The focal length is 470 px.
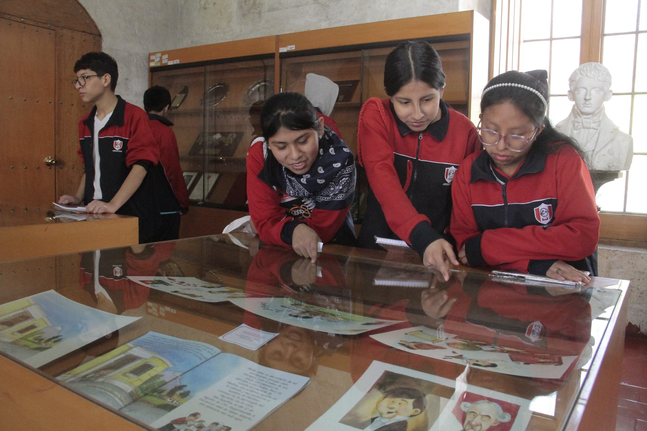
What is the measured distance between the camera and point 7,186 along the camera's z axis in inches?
136

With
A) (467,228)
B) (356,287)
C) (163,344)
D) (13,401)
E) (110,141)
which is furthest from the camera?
(110,141)

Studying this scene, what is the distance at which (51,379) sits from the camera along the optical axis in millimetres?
567

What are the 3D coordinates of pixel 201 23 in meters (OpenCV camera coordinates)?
(-1.23, -1.93, 4.72)

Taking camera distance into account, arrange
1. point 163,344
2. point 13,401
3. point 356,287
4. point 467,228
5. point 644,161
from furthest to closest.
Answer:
point 644,161 → point 467,228 → point 356,287 → point 163,344 → point 13,401

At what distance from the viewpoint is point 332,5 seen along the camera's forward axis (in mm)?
3908

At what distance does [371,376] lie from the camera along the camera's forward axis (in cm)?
56

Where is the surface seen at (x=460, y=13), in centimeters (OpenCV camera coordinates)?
(81, -120, 279)

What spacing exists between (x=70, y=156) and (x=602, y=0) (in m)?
4.24

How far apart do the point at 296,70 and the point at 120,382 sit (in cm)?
341

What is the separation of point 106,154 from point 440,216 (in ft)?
5.30

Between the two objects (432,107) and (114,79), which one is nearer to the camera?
(432,107)

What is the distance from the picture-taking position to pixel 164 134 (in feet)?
10.0

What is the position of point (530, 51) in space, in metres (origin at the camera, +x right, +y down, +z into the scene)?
(1.63, -1.30, 3.70)

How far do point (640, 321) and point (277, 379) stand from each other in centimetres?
327

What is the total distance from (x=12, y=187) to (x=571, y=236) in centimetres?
374

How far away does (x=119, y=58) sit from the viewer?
14.0 ft

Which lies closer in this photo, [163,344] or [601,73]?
[163,344]

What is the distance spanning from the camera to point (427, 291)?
0.95 metres

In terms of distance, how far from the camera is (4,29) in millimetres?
3367

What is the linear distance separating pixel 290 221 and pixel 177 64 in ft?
10.9

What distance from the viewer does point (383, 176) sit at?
1.47 m

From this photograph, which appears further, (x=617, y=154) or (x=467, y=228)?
(x=617, y=154)
